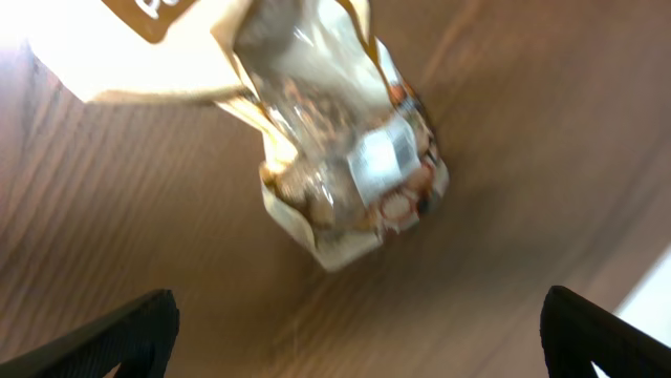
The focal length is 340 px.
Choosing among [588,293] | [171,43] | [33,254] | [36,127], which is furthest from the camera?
[588,293]

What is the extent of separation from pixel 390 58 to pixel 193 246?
0.563 feet

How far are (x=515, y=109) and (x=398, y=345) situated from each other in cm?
22.2

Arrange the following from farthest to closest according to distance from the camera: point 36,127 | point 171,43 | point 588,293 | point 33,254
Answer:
point 588,293
point 33,254
point 36,127
point 171,43

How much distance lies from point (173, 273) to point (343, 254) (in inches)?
4.59

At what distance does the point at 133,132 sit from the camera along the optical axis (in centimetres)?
18.7

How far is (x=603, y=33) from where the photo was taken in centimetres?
23.9

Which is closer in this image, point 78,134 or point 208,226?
point 78,134

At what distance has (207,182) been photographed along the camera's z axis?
0.208 m

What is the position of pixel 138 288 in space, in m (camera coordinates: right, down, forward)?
(-0.131, 0.065, 0.222)

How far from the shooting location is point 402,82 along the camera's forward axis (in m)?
0.207

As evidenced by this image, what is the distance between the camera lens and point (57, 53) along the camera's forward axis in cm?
15.2

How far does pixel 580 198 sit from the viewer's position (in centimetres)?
29.7

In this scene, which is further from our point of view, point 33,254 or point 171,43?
point 33,254

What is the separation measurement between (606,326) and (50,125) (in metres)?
0.239

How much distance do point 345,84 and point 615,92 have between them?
228 millimetres

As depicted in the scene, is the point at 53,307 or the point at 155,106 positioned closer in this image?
the point at 155,106

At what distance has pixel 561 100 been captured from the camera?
25.2 centimetres

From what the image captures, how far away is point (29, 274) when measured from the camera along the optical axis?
201 millimetres

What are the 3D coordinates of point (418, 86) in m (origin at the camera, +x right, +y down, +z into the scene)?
(0.052, -0.066, 0.219)

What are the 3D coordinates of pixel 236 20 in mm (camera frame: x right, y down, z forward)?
(-41, -69, 138)

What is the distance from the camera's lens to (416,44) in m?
0.209

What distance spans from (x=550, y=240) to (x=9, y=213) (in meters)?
0.395
